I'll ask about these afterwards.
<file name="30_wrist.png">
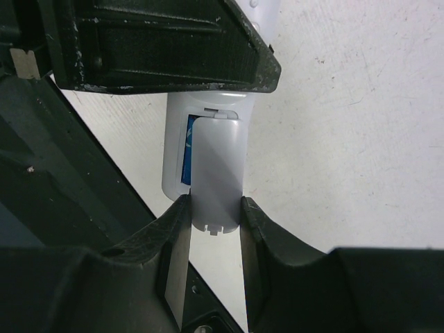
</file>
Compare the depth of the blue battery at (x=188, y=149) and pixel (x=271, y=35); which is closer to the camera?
Pixel (x=271, y=35)
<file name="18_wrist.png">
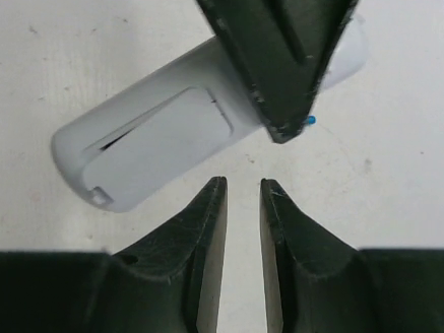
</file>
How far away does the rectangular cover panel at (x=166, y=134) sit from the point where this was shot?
Approx. 16.1 cm
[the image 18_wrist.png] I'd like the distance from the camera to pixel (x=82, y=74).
Approx. 34.4 cm
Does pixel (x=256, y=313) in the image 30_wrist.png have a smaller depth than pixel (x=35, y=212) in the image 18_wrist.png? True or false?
True
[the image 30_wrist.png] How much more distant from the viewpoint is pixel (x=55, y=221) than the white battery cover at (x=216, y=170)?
Approx. 19.5 cm
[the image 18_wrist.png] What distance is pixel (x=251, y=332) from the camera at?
Approx. 38.4 cm
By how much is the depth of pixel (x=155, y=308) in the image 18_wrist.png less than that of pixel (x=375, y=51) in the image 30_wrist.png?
26.5 cm
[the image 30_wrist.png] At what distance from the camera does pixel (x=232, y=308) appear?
Approx. 43.7 cm
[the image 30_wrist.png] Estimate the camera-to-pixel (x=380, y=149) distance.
Approx. 36.6 cm
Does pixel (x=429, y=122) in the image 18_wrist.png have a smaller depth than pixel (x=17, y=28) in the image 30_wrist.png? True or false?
False
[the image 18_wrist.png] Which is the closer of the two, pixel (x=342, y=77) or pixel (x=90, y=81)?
Pixel (x=342, y=77)
